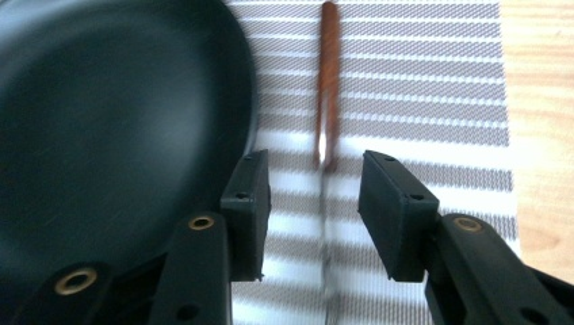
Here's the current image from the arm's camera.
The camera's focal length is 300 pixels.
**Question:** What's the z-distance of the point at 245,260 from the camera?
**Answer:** I'd say 7.7 centimetres.

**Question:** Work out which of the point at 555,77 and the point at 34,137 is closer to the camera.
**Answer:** That's the point at 555,77.

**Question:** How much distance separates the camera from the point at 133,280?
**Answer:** Roughly 6.3 centimetres.

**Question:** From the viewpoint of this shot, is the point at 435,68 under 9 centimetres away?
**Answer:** no

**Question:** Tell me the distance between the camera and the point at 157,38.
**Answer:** Estimated at 18.2 centimetres.

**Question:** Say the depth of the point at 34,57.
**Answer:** The depth is 19.1 centimetres.

